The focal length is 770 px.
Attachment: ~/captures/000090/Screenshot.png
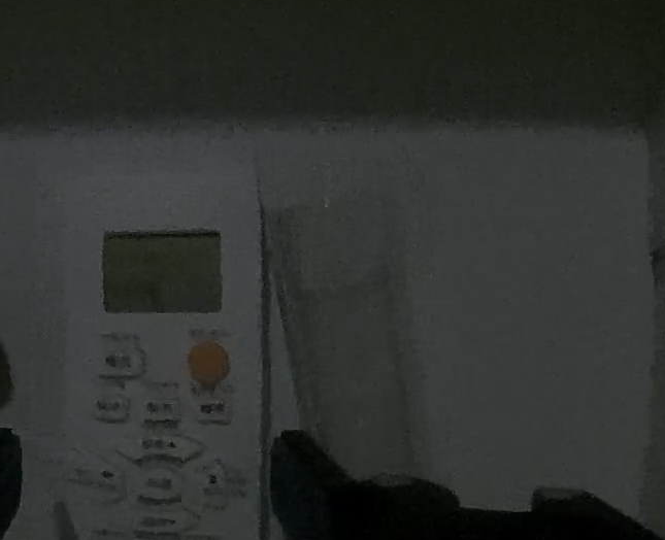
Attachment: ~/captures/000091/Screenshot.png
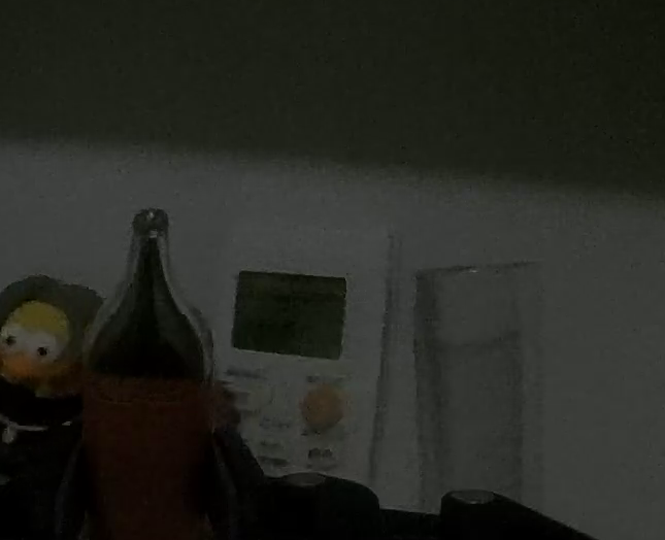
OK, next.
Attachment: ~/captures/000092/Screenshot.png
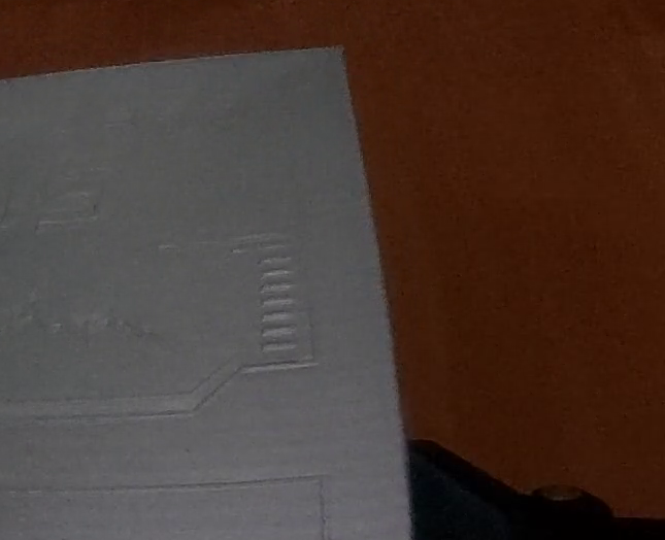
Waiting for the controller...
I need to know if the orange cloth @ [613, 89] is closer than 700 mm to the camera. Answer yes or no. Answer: yes
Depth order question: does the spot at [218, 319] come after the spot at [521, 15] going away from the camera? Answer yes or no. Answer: no
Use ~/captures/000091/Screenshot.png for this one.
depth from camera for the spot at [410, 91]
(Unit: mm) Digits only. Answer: 196
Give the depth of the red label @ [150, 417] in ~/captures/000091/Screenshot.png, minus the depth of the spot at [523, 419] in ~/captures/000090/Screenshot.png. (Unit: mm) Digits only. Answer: -73
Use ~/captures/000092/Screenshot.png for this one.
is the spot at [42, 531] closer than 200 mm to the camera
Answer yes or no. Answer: yes
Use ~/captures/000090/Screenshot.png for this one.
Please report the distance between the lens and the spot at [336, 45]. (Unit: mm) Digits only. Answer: 189
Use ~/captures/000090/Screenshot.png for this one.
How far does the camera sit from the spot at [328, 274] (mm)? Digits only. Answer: 188
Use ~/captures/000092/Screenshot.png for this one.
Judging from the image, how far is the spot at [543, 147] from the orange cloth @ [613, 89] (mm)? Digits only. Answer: 53
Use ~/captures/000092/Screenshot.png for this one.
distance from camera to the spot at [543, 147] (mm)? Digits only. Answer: 344
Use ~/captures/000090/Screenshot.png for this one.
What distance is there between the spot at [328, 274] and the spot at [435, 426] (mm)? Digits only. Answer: 47
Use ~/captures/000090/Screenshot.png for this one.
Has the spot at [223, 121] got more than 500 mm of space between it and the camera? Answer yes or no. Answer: no
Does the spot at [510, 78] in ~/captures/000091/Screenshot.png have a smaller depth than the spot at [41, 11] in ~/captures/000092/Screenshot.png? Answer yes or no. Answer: yes
